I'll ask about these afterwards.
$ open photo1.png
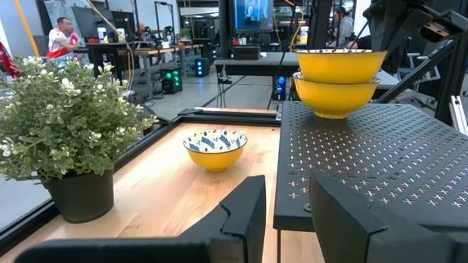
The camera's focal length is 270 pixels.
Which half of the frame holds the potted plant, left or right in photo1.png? Left
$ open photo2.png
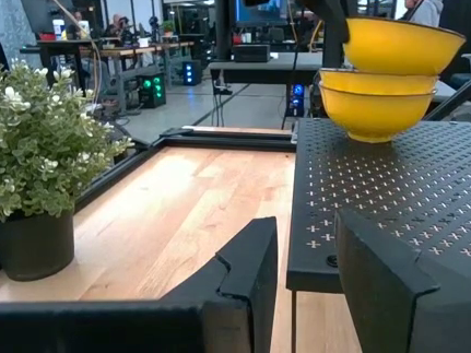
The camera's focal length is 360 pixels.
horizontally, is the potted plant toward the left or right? Left
